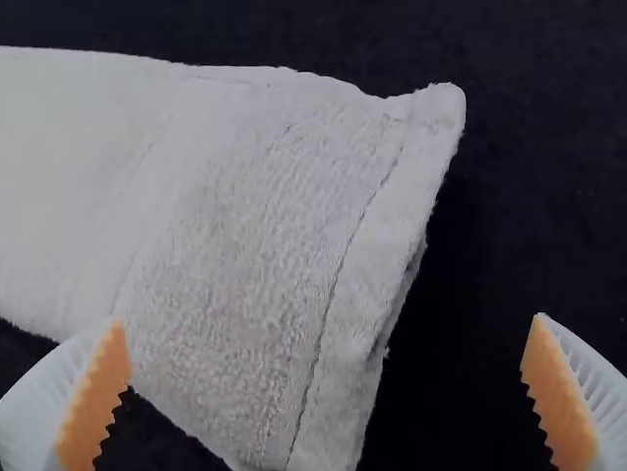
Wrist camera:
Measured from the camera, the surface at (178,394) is 5.1 inches away.
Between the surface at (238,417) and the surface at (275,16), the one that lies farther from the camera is the surface at (275,16).
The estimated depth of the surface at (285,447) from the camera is 4.5 inches.
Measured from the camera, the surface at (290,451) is 4.5 inches away.
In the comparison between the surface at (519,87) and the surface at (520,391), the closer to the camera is the surface at (520,391).
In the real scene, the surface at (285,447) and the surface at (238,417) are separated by 0.6 inches, point to point.
